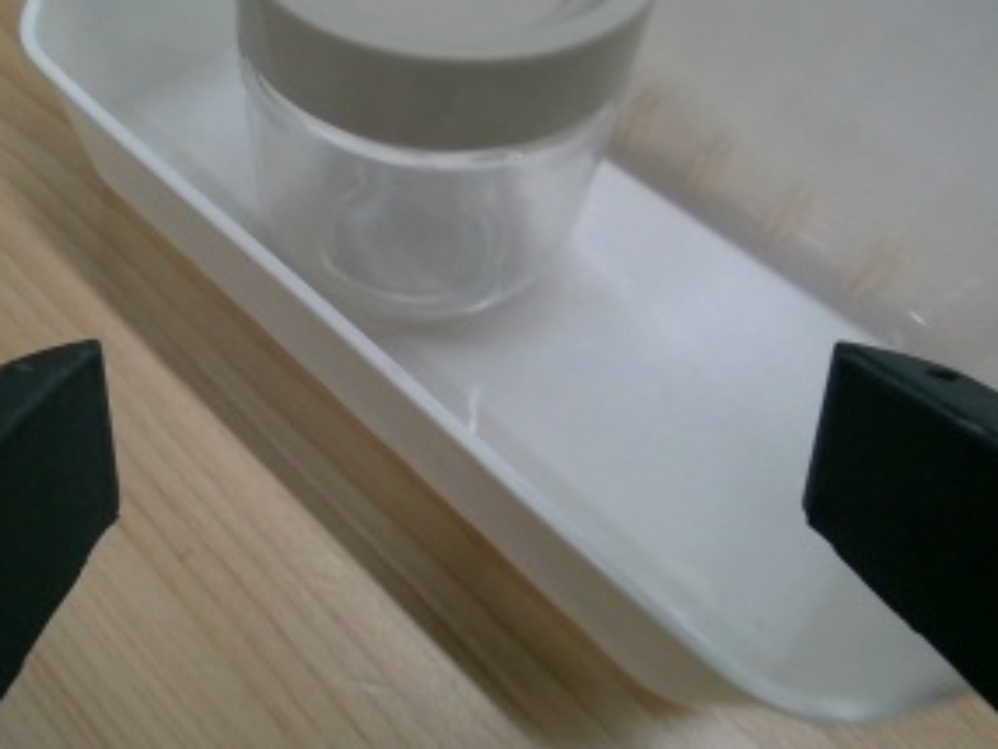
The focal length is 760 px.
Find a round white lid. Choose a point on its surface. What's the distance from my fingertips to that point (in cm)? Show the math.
Where the fingertips would meet: pixel (451, 372), depth ≈ 11.2 cm
Round white lid: pixel (439, 22), depth ≈ 13.0 cm
Ahead = object depth - fingertip depth = 13.0 - 11.2 = 1.8 cm
Right of the fingertips ≈ -0.1 cm
Down from the fingertips ≈ -5.9 cm
Distance = sqrt(ahead^2 + right^2 + down^2) = sqrt(1.8^2 + (-0.1)^2 + (-5.9)^2) = 6.2 cm
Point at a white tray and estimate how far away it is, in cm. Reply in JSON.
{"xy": [600, 411], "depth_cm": 18.5}
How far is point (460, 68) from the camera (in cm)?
11.7
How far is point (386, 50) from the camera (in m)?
0.117
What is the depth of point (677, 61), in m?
0.209
